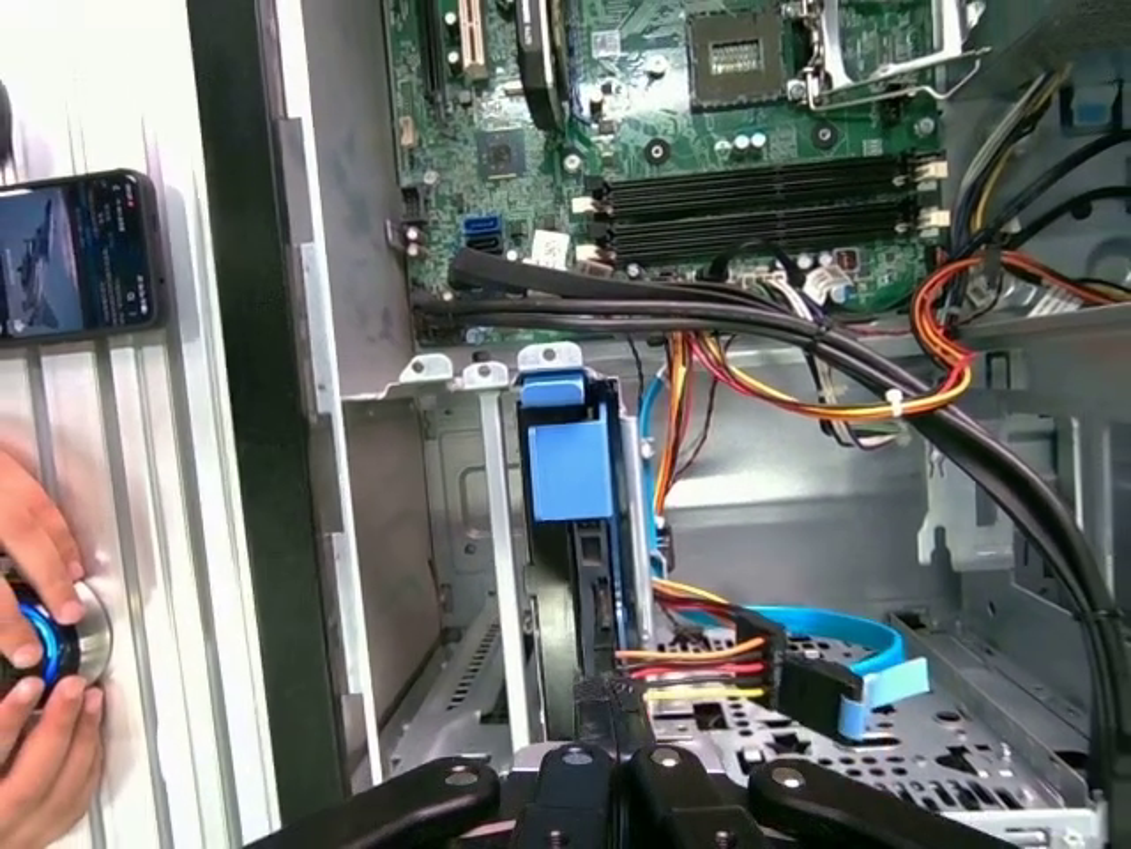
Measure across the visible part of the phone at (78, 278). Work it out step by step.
True span ≈ 8.0 cm
Endpoints: (68, 177), (85, 339)
Span in pixels = sqrt((85 - 68)^2 + (339 - 177)^2) = 163 px
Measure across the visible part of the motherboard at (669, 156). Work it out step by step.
True span ≈ 24.0 cm
Endpoints: (398, 156), (935, 156)
Span in pixels = 935 - 398 = 537 px
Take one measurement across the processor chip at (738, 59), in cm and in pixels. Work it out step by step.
True span ≈ 4.1 cm
Endpoints: (690, 63), (782, 57)
Span in pixels = sqrt((782 - 690)^2 + (63 - 57)^2) = 92 px
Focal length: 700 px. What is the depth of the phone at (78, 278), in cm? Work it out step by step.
Distance from the camera = focal length * true span / span in pixels = 700 * 8.0 / 163 = 34.4 cm
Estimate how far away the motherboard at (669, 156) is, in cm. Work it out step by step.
Distance from the camera = focal length * true span / span in pixels = 700 * 24.0 / 537 = 31.3 cm
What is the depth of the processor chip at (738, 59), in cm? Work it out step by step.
Distance from the camera = focal length * true span / span in pixels = 700 * 4.1 / 92 = 31.2 cm
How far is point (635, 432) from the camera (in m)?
0.198
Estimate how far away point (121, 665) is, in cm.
37.7
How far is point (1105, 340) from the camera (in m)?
0.215
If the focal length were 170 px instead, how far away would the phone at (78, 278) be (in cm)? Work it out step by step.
Distance from the camera = focal length * true span / span in pixels = 170 * 8.0 / 163 = 8.3 cm
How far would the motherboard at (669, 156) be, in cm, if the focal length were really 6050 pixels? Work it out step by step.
Distance from the camera = focal length * true span / span in pixels = 6050 * 24.0 / 537 = 270.4 cm
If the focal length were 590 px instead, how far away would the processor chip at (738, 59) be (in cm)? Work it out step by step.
Distance from the camera = focal length * true span / span in pixels = 590 * 4.1 / 92 = 26.3 cm
